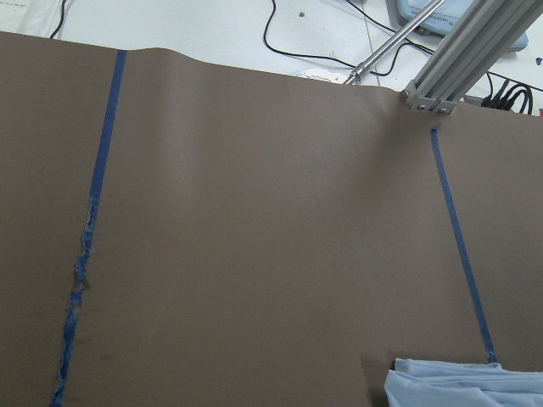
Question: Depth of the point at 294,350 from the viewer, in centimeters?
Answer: about 35.6 centimeters

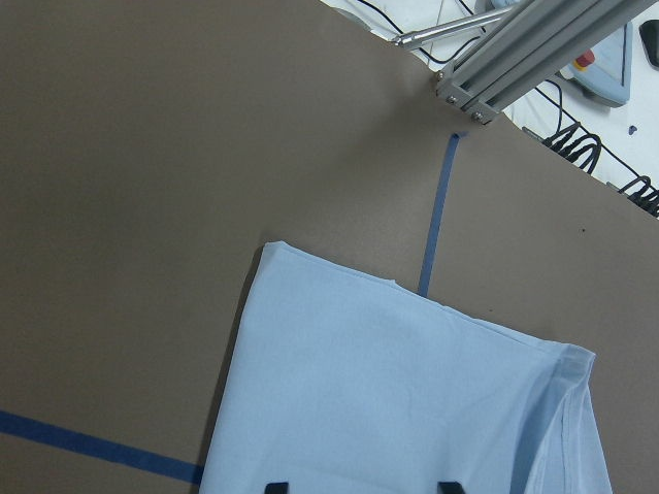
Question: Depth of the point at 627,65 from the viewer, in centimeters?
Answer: about 81.4 centimeters

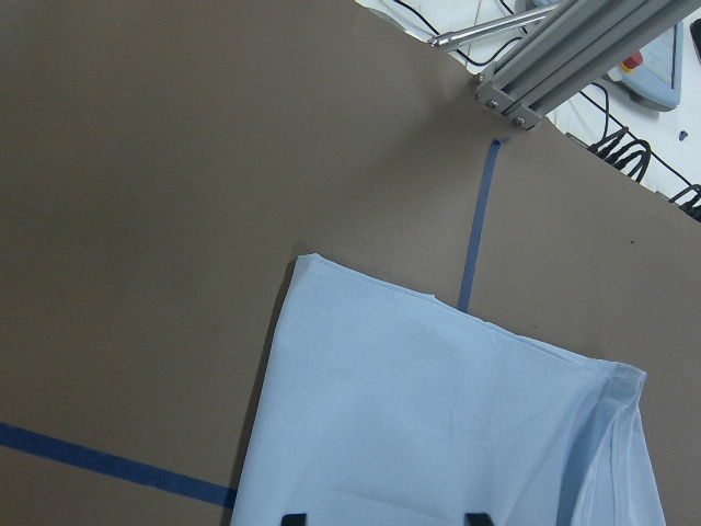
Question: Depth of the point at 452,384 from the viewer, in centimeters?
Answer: about 38.0 centimeters

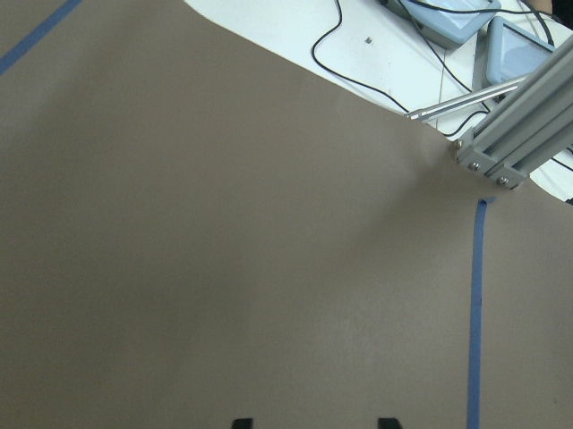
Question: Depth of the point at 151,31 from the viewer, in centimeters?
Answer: about 35.9 centimeters

